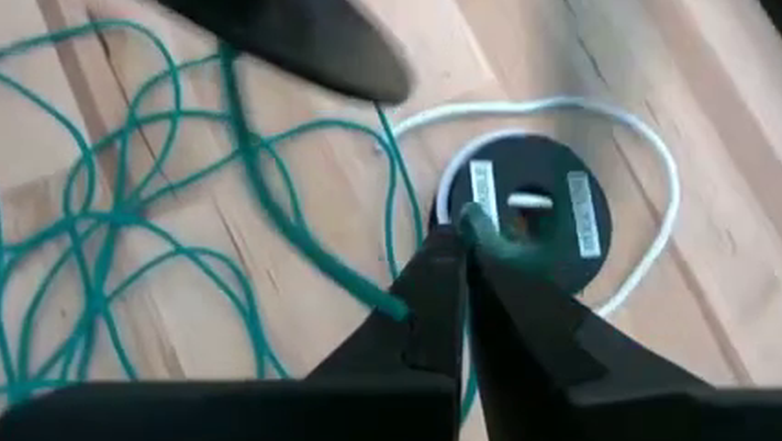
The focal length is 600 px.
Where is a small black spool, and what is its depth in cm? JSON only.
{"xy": [527, 166], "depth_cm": 23.9}
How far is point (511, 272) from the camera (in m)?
0.085
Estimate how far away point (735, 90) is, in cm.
32.3
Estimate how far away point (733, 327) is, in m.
0.278
